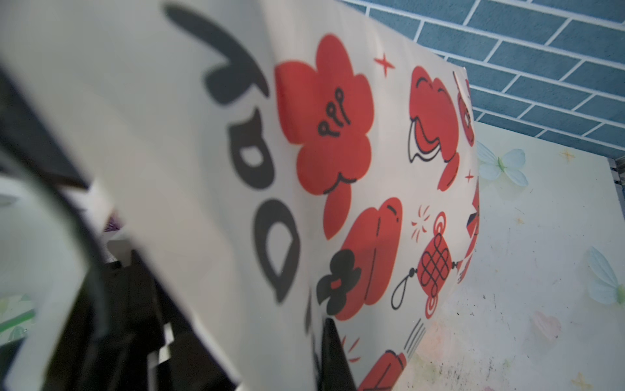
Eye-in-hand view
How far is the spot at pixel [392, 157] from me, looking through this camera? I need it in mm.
112 mm.
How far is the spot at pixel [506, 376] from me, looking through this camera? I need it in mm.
288 mm.
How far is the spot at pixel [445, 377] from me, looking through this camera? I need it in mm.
285 mm.
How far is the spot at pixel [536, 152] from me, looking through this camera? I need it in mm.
429 mm.
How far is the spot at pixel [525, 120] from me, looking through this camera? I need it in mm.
440 mm.
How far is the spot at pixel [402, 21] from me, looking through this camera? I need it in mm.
361 mm.
